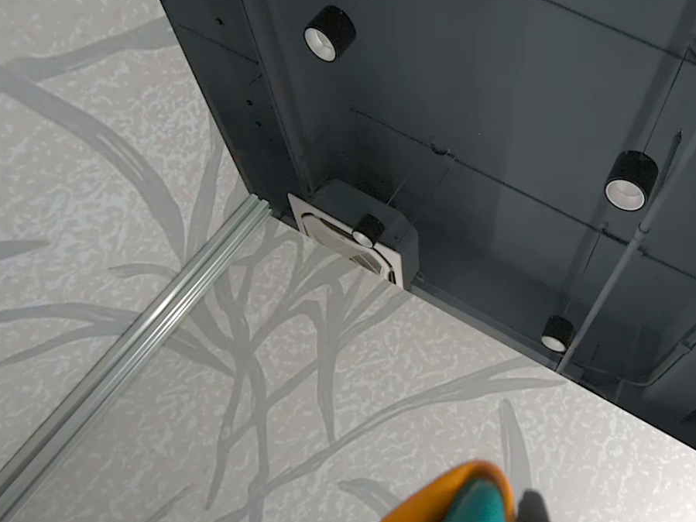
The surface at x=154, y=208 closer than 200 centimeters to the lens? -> Yes.
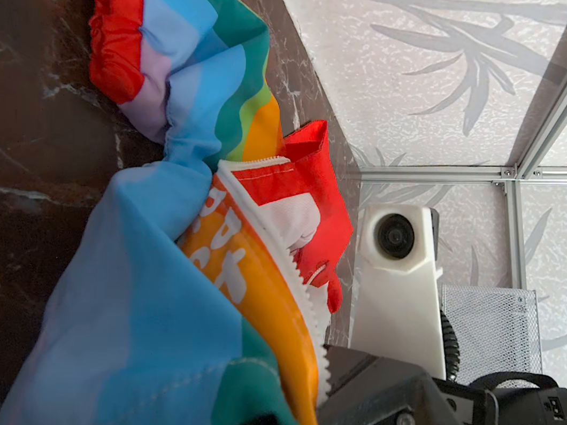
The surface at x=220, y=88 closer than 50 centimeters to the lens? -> Yes.
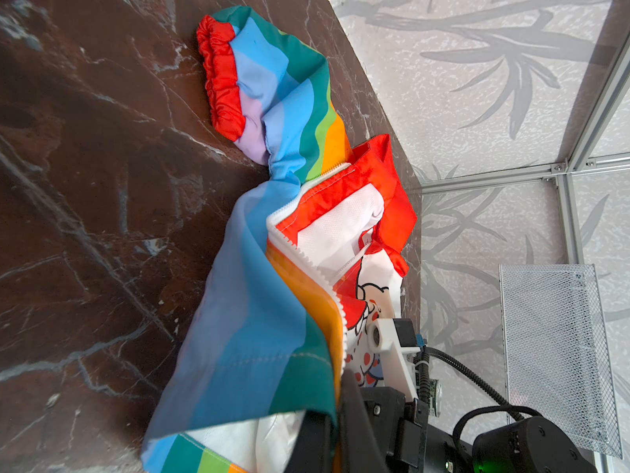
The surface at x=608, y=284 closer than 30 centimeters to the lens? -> No.
